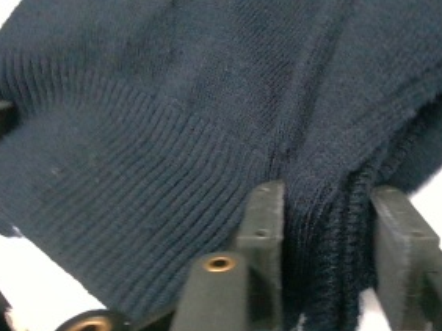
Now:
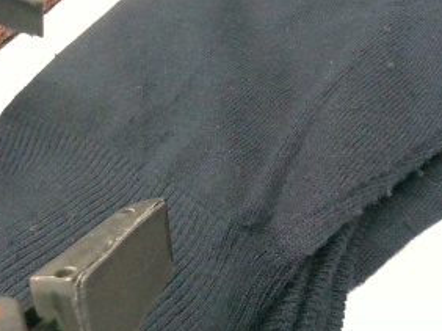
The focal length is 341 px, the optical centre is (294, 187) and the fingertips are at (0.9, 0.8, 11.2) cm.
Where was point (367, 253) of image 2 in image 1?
[421, 156]
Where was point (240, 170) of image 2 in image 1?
[269, 88]
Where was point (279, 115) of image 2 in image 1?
[306, 18]
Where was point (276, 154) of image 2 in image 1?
[306, 62]
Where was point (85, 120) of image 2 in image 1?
[77, 49]
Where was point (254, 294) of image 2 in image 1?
[296, 225]
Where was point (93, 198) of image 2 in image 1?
[112, 137]
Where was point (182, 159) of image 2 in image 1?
[201, 83]
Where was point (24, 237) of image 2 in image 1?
[46, 181]
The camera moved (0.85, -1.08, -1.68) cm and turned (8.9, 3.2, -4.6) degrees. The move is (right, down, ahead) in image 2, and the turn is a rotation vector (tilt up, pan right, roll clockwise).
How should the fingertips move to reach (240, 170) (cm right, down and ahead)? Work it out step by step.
In image 1: (269, 88)
Lens distortion: small
Without the rotation = (269, 88) rotated by (-8.9, -3.2, 4.6) degrees = (257, 141)
Disparity in y = 141 − 170 = -29 px
Pixels from centre = 141 − 187 = -46 px
Depth = (focal length × move down − pixels from centre × move ahead) ÷ disparity = (341 × (-1.08) − (-46) × (-1.68)) ÷ (-29) = (-368.28 − 77.28) ÷ (-29) = -445.56 ÷ (-29) = 15.4 cm
Right of the camera = (x − centre x) × depth ÷ focal length = (240 − 294) × 15.4 ÷ 341 = -2.4 cm
Down from the camera = (y − centre y) × depth ÷ focal length = (170 − 187) × 15.4 ÷ 341 = -0.8 cm
From the fingertips = (right, down, depth) − fingertips = (-2.4, -0.8, 15.4) − (0.9, 0.8, 11.2) = (-3.3, -1.6, 4.2) cm
Is that point where the fingertips would close? no
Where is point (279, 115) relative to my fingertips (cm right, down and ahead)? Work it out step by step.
In image 1: (306, 18)
Lens distortion: small
Without the rotation = (306, 18) rotated by (-8.9, -3.2, 4.6) degrees = (297, 81)
Disparity in y = 81 − 115 = -34 px
Pixels from centre = 81 − 187 = -106 px
Depth = (focal length × move down − pixels from centre × move ahead) ÷ disparity = (341 × (-1.08) − (-106) × (-1.68)) ÷ (-34) = (-368.28 − 178.08) ÷ (-34) = -546.36 ÷ (-34) = 16.1 cm
Right of the camera = (x − centre x) × depth ÷ focal length = (279 − 294) × 16.1 ÷ 341 = -0.7 cm
Down from the camera = (y − centre y) × depth ÷ focal length = (115 − 187) × 16.1 ÷ 341 = -3.4 cm
From the fingertips = (right, down, depth) − fingertips = (-0.7, -3.4, 16.1) − (0.9, 0.8, 11.2) = (-1.6, -4.2, 4.9) cm
Is that point where the fingertips would close? no
